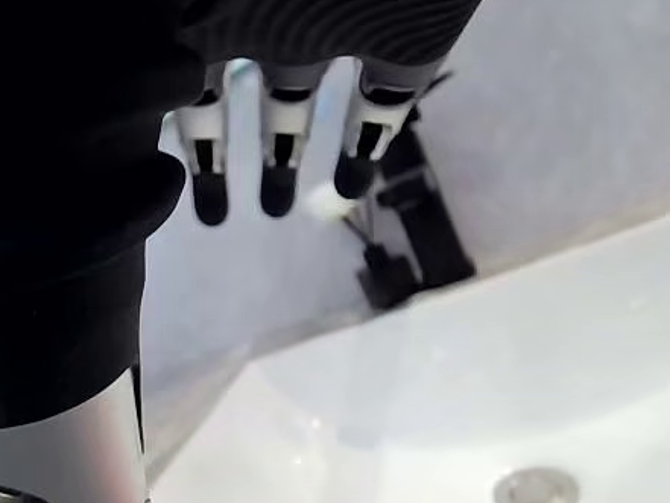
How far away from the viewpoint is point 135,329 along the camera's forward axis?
2.54 inches

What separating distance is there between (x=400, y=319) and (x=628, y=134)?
0.897 feet

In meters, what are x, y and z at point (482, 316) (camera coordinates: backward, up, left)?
(-0.428, -0.058, -0.127)

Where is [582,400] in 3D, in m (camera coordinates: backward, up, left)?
(-0.409, -0.123, -0.200)

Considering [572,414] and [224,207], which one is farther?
[572,414]

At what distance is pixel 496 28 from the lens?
48.3 centimetres

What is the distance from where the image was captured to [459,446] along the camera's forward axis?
438 mm

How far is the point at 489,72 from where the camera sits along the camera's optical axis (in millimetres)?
494

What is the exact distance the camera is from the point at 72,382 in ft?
0.181

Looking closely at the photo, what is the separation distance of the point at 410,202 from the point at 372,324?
12.6 centimetres

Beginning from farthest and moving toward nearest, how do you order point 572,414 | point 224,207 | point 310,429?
point 310,429
point 572,414
point 224,207

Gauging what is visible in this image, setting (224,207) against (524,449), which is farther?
(524,449)

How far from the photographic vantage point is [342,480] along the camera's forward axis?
44.0cm

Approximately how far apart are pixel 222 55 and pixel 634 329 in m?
0.413

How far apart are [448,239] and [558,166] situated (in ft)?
0.433

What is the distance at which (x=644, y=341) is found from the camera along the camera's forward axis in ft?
1.286

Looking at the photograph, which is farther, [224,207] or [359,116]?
[224,207]

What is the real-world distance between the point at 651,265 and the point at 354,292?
0.927ft

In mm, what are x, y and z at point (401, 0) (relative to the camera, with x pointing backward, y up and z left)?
(-84, 44, -11)

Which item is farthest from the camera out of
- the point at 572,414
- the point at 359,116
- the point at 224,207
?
the point at 572,414

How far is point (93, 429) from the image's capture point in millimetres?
60

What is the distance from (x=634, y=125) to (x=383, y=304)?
0.283 m

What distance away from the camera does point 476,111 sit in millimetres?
507
